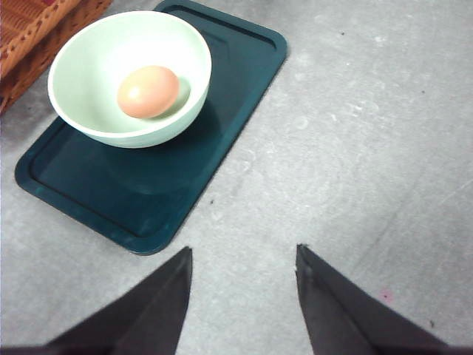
The estimated width of the egg at x=148, y=92 is 53 millimetres.
The Euclidean distance from the egg at x=148, y=92 to the tray at x=134, y=195 measures 91 millimetres.
The estimated depth of the bowl at x=123, y=42 from the camera is 315 millimetres.
